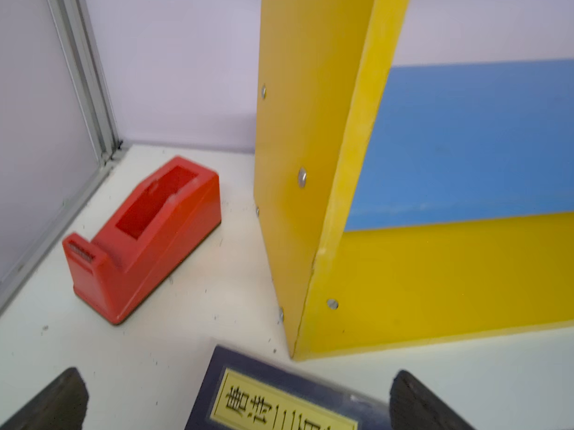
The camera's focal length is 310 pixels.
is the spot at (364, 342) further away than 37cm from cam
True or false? false
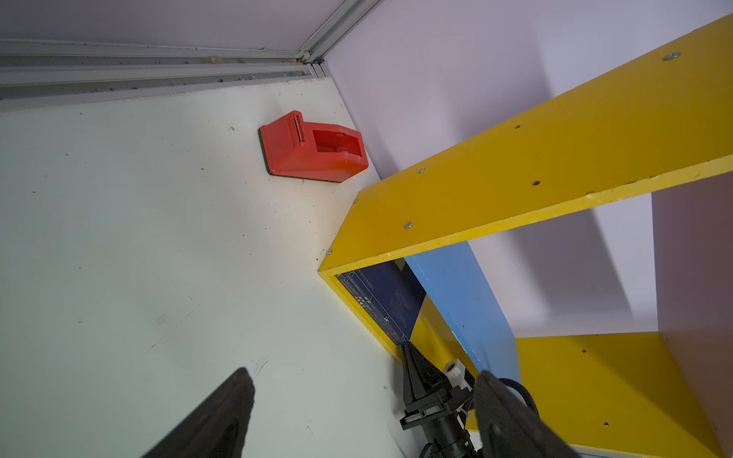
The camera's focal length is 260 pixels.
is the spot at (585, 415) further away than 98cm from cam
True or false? false
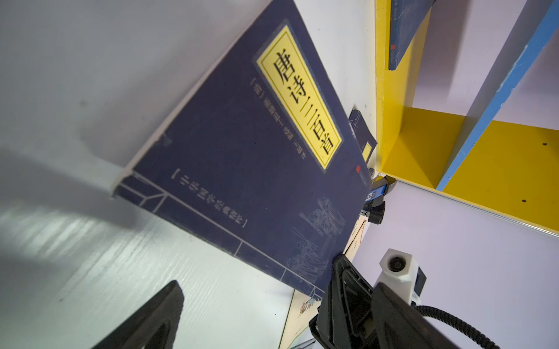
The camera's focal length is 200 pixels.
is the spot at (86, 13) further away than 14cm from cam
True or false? false
